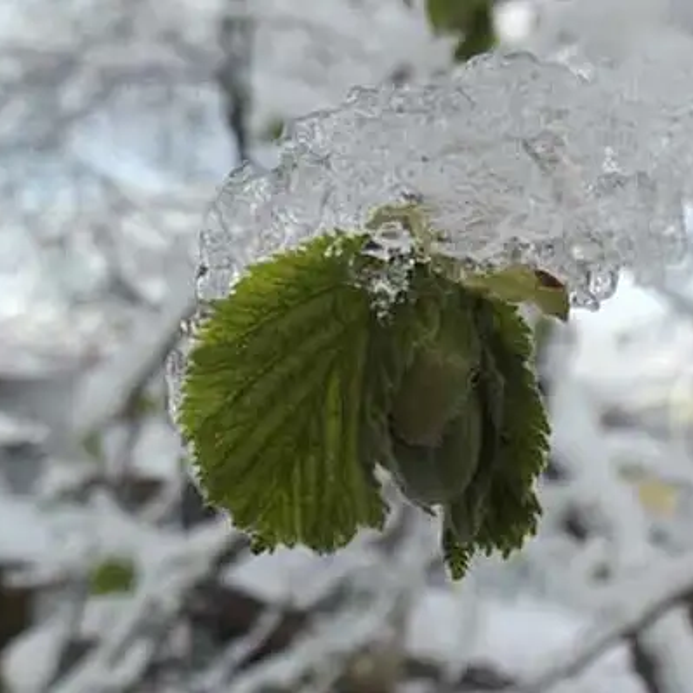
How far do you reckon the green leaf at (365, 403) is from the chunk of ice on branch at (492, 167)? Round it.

Best guess: 3 cm.

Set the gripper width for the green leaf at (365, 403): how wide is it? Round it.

About 4 cm, judging by the image.

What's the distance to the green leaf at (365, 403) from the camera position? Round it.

Close to 22 cm.

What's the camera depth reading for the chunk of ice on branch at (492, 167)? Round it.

About 22 cm from the camera.

